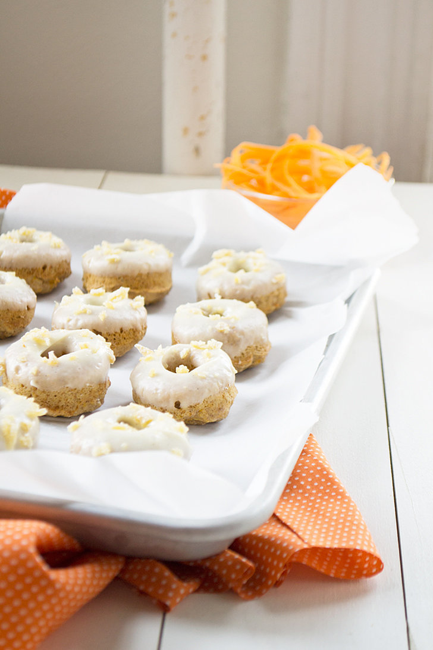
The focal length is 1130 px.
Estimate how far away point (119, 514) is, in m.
0.55
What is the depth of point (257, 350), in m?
0.76
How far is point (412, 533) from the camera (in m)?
0.61
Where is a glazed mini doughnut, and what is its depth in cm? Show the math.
Pixel: (128, 431)
Opposite edges: (68, 429), (187, 433)
Size in pixels = √((187 - 68)² + (433 - 429)²) = 119 px
Actual size ≈ 6.5 cm
Depth = focal length × actual size / size in pixels = 1130 × 6.5 / 119 = 61.7 cm
